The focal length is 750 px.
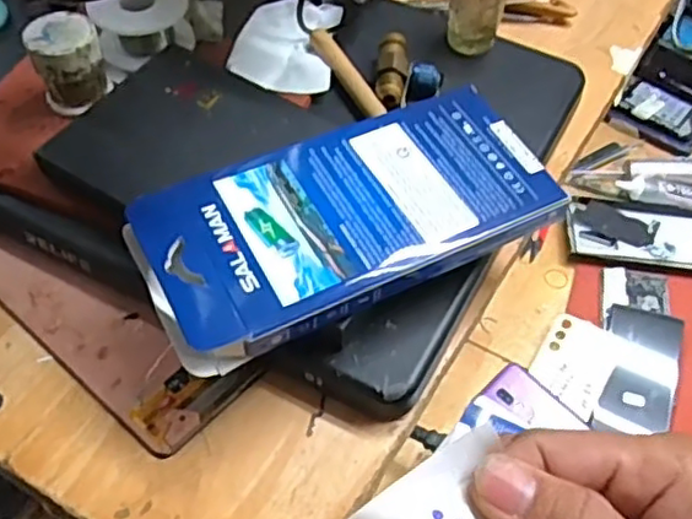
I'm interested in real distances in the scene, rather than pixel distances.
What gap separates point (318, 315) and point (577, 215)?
643 millimetres

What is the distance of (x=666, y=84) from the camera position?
100.7 cm

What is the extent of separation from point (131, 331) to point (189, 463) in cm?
7.1

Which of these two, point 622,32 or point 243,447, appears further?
point 622,32

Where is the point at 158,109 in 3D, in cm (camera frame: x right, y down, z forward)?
(-9.4, -7.5, 38.6)

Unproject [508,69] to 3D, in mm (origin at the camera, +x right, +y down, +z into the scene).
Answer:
(98, -114, 445)

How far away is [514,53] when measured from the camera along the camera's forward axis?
1.492 ft

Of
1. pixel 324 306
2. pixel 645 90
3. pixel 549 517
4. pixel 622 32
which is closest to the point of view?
pixel 549 517

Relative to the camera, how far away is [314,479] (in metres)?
0.32

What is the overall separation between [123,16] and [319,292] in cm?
21.4

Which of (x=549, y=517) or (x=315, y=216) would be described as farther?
(x=315, y=216)

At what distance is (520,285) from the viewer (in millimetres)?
855

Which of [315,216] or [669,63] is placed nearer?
[315,216]

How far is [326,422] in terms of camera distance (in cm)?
33.5

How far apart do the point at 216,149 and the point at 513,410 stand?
1.585 ft

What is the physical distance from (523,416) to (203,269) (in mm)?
517

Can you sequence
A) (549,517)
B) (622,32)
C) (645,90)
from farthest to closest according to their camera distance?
(645,90)
(622,32)
(549,517)

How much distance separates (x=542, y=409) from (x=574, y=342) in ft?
0.27

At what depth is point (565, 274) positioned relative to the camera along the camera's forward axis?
850mm

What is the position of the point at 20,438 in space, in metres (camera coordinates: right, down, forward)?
(-0.139, 0.077, 0.330)

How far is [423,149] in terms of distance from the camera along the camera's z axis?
0.35 m

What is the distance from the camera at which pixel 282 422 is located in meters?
0.34

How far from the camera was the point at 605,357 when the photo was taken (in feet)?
2.48
